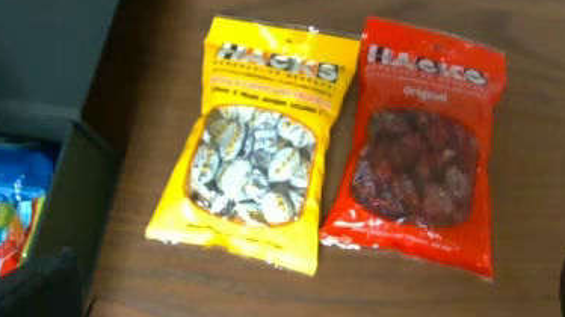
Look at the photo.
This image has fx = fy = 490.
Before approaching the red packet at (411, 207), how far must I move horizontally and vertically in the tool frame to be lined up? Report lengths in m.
right by 0.062; down by 0.122

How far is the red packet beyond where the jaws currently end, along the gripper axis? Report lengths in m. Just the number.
0.190

